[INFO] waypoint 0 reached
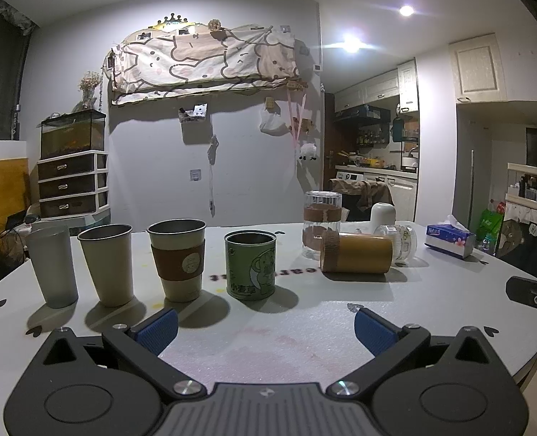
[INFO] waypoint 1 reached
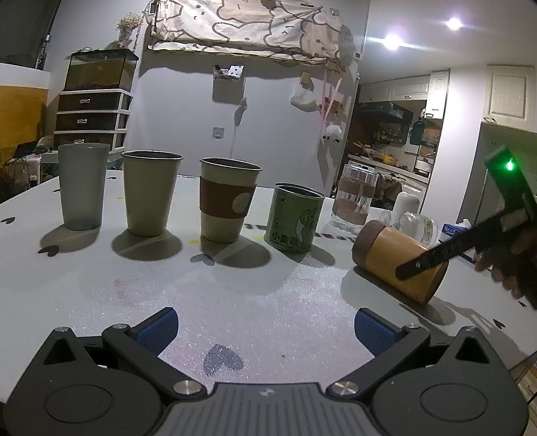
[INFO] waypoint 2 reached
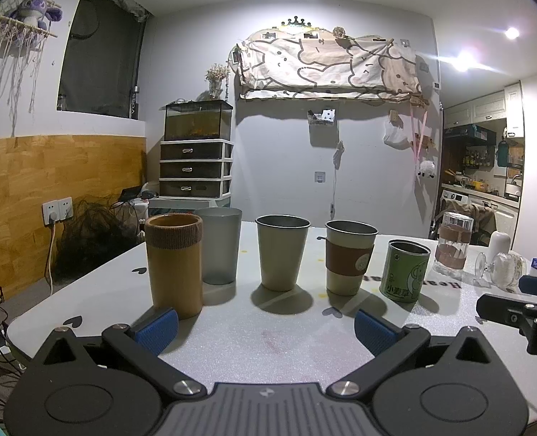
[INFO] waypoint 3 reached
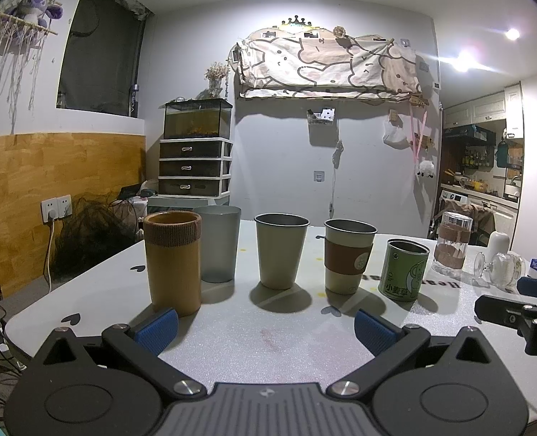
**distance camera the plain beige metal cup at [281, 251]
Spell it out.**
thirty-five centimetres

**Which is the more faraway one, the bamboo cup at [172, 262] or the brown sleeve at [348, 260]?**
the brown sleeve

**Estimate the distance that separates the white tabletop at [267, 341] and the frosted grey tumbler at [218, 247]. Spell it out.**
sixteen centimetres

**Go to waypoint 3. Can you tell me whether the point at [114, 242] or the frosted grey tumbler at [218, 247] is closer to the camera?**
the frosted grey tumbler at [218, 247]

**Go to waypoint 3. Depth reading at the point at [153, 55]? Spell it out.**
one hundred twenty-four centimetres

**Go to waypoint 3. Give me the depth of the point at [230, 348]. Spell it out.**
twenty-four centimetres

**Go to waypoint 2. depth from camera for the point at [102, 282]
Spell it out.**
thirty-five centimetres

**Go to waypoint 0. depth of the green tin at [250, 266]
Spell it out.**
thirty-three centimetres

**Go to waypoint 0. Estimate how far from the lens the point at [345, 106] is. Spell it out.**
two hundred ninety-one centimetres

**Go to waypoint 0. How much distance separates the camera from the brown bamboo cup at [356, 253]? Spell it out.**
thirty-nine centimetres

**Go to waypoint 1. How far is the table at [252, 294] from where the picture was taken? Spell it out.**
twenty-three centimetres

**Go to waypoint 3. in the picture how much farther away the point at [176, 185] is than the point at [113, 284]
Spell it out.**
eighty-one centimetres

